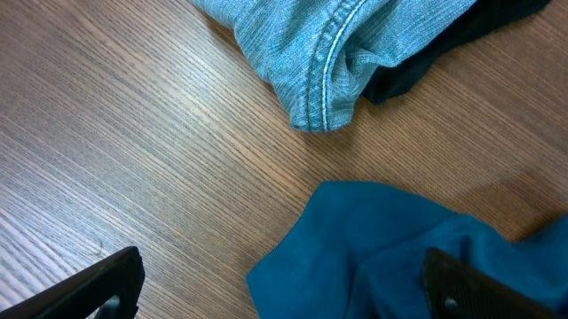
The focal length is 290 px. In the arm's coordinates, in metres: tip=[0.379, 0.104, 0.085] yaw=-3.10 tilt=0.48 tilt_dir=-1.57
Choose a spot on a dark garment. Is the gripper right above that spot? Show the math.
Dark garment: at (490, 13)
Spot straight below the gripper: (279, 213)
Offset right in the image: about 0.133 m
Offset up in the image: about 0.131 m
Image right, in the arm's axes = (cos(yaw), sin(yaw)) = (cos(-3.10), sin(-3.10)) = (-0.999, -0.042)
Image up, in the arm's axes = (-sin(yaw), cos(yaw)) = (0.042, -0.999)
Move = offset right * image right + offset up * image up = 0.133 * (-0.999, -0.042) + 0.131 * (0.042, -0.999) = (-0.127, -0.136) m
Target = tip + move = (0.379, 0.104) + (-0.127, -0.136) = (0.252, -0.032) m
Length of the move = sqrt((-0.127)^2 + (-0.136)^2) = 0.186 m
Lined up (within 0.02 m)? 0.186 >= 0.02, so no
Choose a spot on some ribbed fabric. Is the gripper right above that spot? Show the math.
Ribbed fabric: at (316, 43)
Spot straight below the gripper: (279, 213)
Offset right in the image: about 0.013 m
Offset up in the image: about 0.084 m
Image right, in the arm's axes = (cos(yaw), sin(yaw)) = (cos(-3.10), sin(-3.10)) = (-0.999, -0.042)
Image up, in the arm's axes = (-sin(yaw), cos(yaw)) = (0.042, -0.999)
Move = offset right * image right + offset up * image up = 0.013 * (-0.999, -0.042) + 0.084 * (0.042, -0.999) = (-0.009, -0.084) m
Target = tip + move = (0.379, 0.104) + (-0.009, -0.084) = (0.370, 0.020) m
Length of the move = sqrt((-0.009)^2 + (-0.084)^2) = 0.084 m
Lined up (within 0.02 m)? 0.084 >= 0.02, so no
